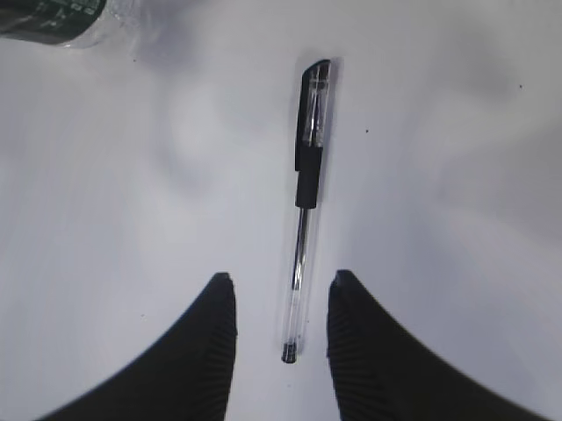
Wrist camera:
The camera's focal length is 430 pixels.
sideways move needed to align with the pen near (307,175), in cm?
right 1.5
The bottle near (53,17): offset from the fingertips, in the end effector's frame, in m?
left 0.086, up 0.066 and forward 0.085
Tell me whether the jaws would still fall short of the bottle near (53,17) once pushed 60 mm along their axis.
yes
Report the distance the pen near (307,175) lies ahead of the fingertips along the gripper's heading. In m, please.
0.086
